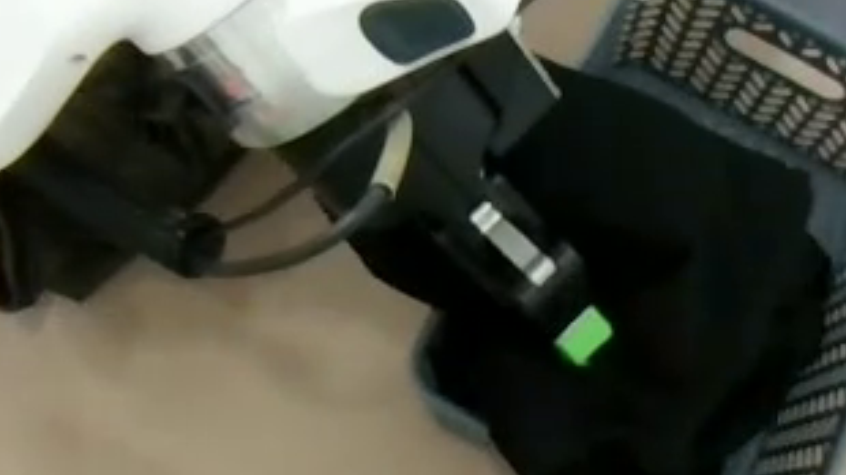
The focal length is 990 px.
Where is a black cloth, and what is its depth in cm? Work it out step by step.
Position in the image: (686, 222)
Opposite edges: (477, 414), (767, 157)
Span in the image = √((767 - 477)² + (414 - 157)²) = 387 px
Actual span ≈ 20.8 cm
Distance = focal length · actual span / span in the image = 990 · 20.8 / 387 = 53.2 cm
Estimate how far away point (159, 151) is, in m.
0.549
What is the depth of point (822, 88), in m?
0.605
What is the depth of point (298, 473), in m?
0.575
